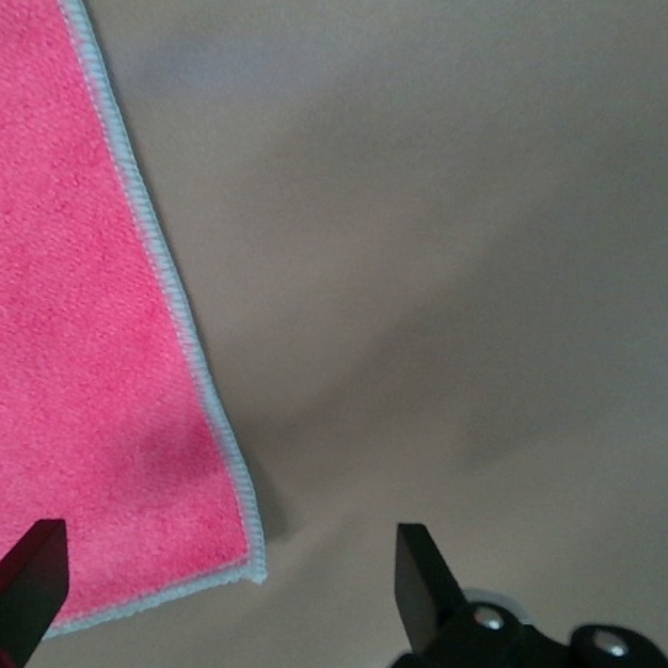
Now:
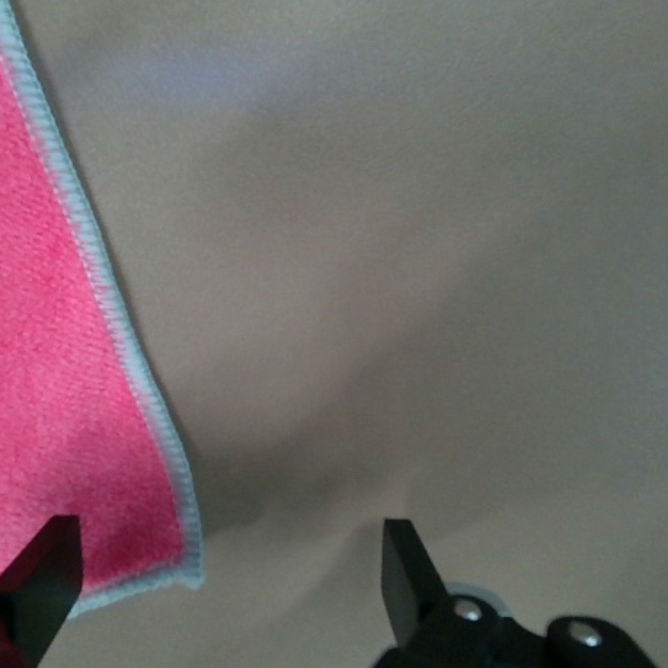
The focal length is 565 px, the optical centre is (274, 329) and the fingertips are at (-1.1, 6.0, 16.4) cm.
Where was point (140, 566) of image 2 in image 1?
[212, 565]
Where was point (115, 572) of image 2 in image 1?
[191, 569]
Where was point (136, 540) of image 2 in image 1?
[207, 543]
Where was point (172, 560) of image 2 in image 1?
[239, 560]
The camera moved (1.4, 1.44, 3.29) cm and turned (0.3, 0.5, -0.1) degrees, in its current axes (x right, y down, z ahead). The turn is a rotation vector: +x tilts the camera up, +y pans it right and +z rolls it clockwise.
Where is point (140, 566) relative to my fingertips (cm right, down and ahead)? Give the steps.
Same point in image 1: (212, 565)
Lens distortion: small
With the camera's turn undone = (212, 565) rotated by (-0.3, -0.5, 0.1) degrees = (206, 569)
Shift in x = 206 - 140 = 66 px
Pixels from centre = 206 - 274 = -68 px
Depth = (focal length * move right - pixels from centre * move ahead) / shift = (565 * 1.4 - (-68) * 3.29) / 66 = (791 - (-223.72)) / 66 = 1014.72 / 66 = 15.4 cm
Right of the camera = (x - centre x) * depth / focal length = (140 - 274) * 15.4 / 565 = -3.7 cm
Down from the camera = (y - centre y) * depth / focal length = (566 - 329) * 15.4 / 565 = 6.5 cm
From the fingertips = (right, down, depth) - fingertips = (-3.7, 6.5, 15.4) - (-1.1, 6.0, 16.4) = (-2.6, 0.5, -1.0) cm
Would closing now pinch that exact spot? maybe
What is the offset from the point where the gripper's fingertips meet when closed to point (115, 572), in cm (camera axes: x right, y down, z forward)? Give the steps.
Same point in image 1: (191, 569)
Lens distortion: small
With the camera's turn undone = (191, 569) rotated by (-0.3, -0.5, 0.1) degrees = (185, 573)
Shift in x = 185 - 115 = 70 px
Pixels from centre = 185 - 274 = -89 px
Depth = (focal length * move right - pixels from centre * move ahead) / shift = (565 * 1.4 - (-89) * 3.29) / 70 = (791 - (-292.81)) / 70 = 1083.81 / 70 = 15.5 cm
Right of the camera = (x - centre x) * depth / focal length = (115 - 274) * 15.5 / 565 = -4.4 cm
Down from the camera = (y - centre y) * depth / focal length = (572 - 329) * 15.5 / 565 = 6.7 cm
From the fingertips = (right, down, depth) - fingertips = (-4.4, 6.7, 15.5) - (-1.1, 6.0, 16.4) = (-3.3, 0.7, -0.9) cm
Would closing now pinch that exact spot? maybe
